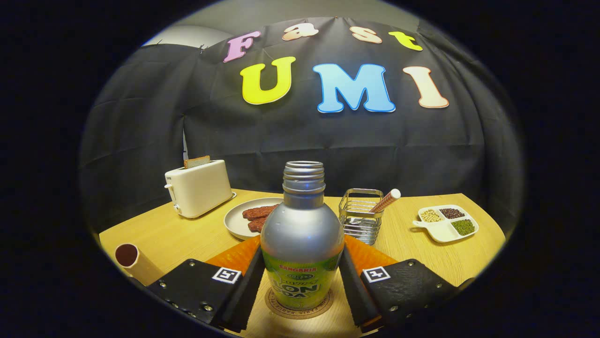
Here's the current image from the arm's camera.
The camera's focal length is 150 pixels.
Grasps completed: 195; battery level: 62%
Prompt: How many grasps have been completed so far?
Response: 195 grasps

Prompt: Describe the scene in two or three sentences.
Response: A wrist or hand-held camera looks out over a light wooden table, with the gripper's two fingers on either side of a silver bottle. Behind the bottle are a white toaster, a plate of reddish-brown food, a wire basket and a white divided dish holding small bits of food. A dark cloth hangs at the back, with colourful letters reading "Fast UMI".

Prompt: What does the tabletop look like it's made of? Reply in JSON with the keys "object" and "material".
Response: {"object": "tabletop", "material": "wood"}

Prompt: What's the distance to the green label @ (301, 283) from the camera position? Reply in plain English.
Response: Roughly 0.091 m.

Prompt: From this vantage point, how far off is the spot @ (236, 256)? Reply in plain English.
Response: The spot @ (236, 256) sits about 0.094 m away.

